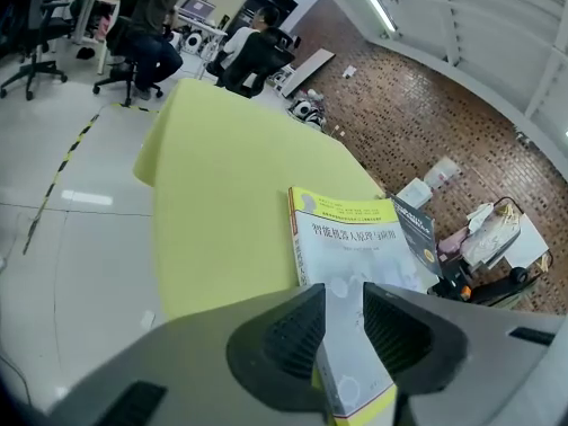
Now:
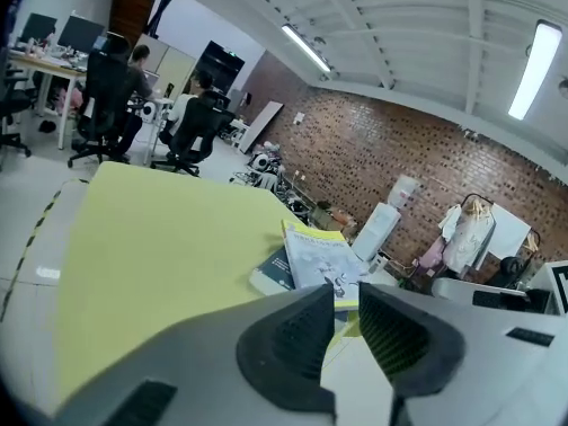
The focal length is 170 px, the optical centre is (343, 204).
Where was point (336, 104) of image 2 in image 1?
[392, 66]
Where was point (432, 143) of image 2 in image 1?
[483, 134]
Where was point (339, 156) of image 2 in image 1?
[385, 120]
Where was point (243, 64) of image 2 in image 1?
[296, 7]
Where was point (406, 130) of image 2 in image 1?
[460, 112]
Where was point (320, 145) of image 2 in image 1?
[367, 105]
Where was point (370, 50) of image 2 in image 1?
[444, 21]
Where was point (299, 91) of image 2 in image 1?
[354, 44]
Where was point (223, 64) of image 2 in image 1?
[274, 4]
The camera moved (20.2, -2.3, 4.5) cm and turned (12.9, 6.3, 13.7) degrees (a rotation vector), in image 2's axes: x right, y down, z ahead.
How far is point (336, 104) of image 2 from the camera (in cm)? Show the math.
In image 1: (392, 66)
Lens distortion: too large to triangulate
Depth by eye ≈ 345.4 cm
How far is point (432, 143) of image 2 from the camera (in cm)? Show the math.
In image 1: (483, 134)
Lens distortion: too large to triangulate
Depth by eye ≈ 237.8 cm
